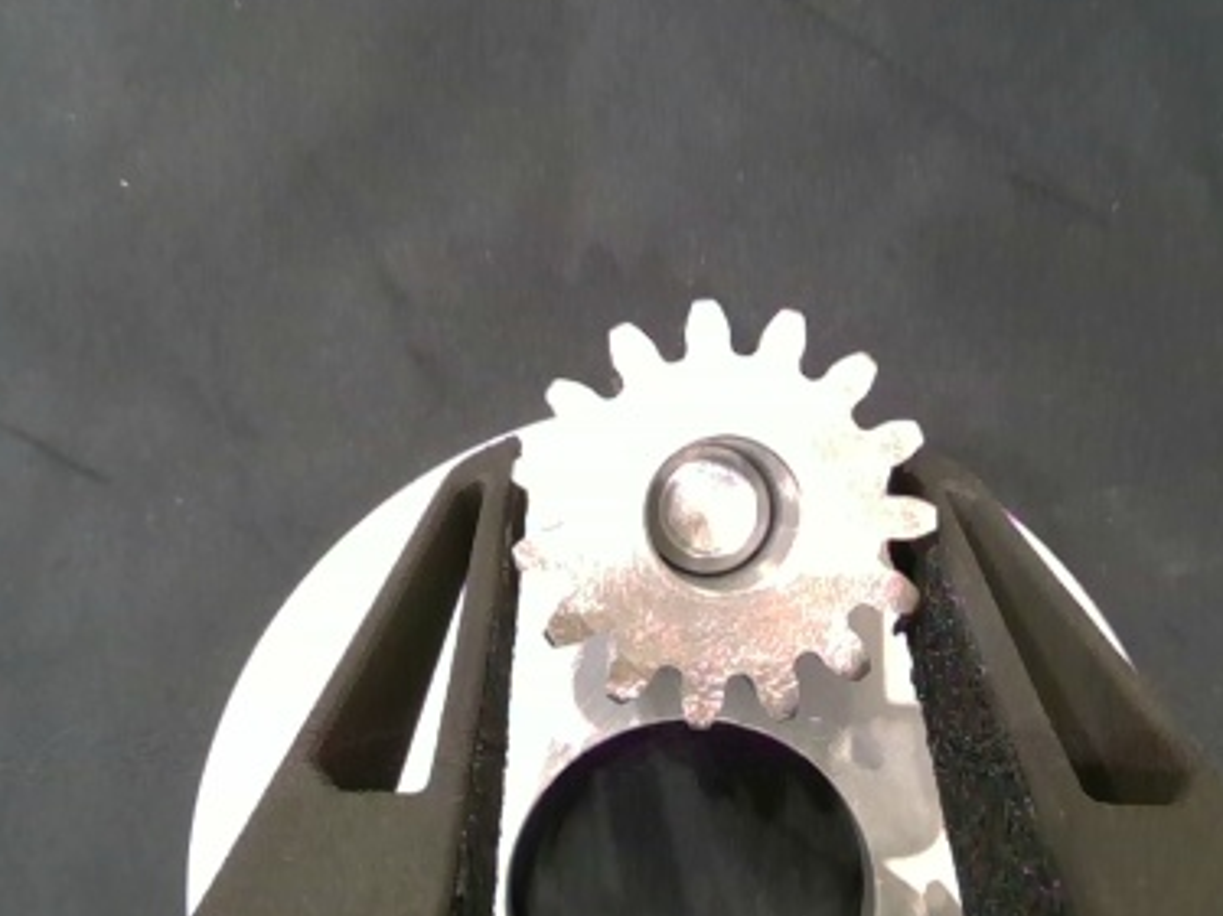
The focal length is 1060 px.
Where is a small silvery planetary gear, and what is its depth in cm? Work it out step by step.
Position in the image: (715, 510)
Endpoints: (529, 513), (934, 513)
Apparent size = 934 - 529 = 405 px
Physical size ~ 4.0 cm
Depth = focal length * physical size / apparent size = 1060 * 4.0 / 405 = 10.5 cm
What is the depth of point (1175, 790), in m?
0.080
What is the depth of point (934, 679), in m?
0.105
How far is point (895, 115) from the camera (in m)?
0.154
